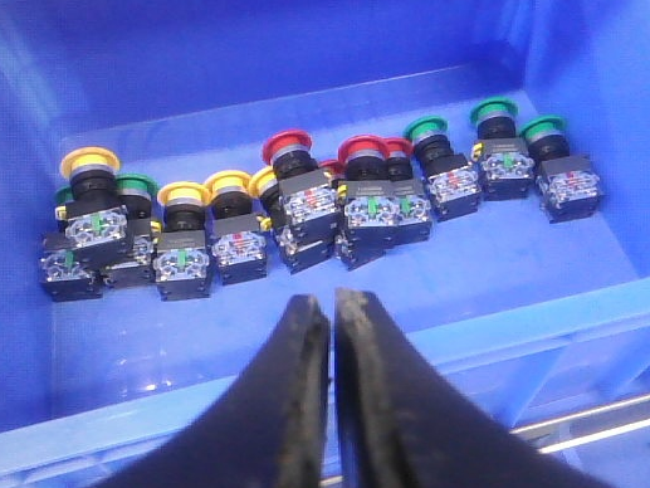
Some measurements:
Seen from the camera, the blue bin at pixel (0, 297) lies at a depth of 14 in.
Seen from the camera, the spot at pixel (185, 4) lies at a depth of 17 in.
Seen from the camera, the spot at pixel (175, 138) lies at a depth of 20 in.
